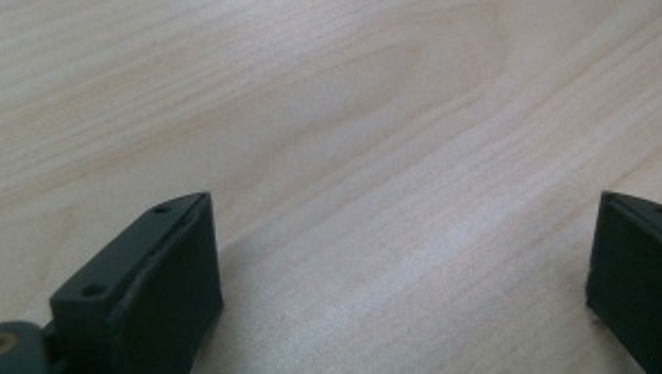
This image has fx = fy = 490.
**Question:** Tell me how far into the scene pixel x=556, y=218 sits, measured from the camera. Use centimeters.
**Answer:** 11.3 centimeters, roughly.

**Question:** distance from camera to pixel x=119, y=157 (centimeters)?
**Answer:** It's about 12.6 centimeters away.

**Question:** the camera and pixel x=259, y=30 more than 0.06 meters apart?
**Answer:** Yes

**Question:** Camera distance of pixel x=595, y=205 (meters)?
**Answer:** The camera is 0.114 meters from pixel x=595, y=205.

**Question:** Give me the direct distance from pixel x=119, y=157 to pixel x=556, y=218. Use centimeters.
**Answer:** Somewhere around 10.8 centimeters.

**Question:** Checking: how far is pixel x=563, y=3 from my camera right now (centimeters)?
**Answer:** Looks like 14.7 centimeters.

